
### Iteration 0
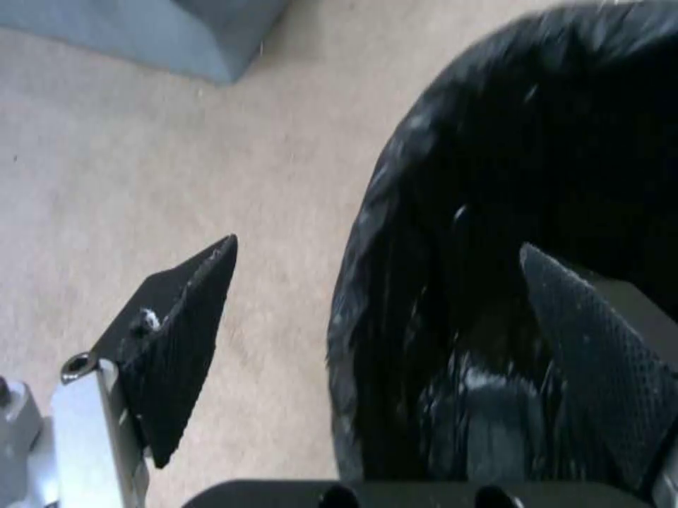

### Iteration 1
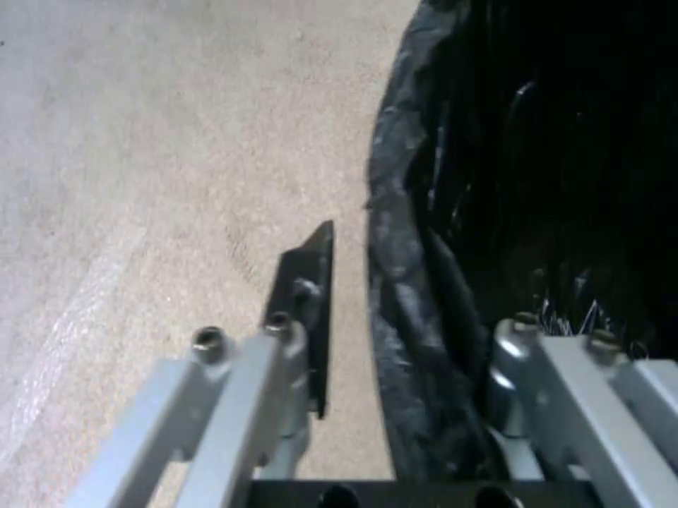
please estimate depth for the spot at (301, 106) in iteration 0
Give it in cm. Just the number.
54.8
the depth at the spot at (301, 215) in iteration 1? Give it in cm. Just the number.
37.1
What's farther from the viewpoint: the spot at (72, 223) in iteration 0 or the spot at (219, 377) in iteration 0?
spot at (72, 223) in iteration 0
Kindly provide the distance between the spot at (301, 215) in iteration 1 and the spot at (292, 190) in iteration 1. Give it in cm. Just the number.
2.8
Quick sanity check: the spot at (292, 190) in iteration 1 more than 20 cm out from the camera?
Yes.
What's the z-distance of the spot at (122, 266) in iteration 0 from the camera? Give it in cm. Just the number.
48.3
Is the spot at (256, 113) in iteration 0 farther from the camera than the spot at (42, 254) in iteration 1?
Yes.
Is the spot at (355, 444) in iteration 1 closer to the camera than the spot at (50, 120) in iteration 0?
Yes.
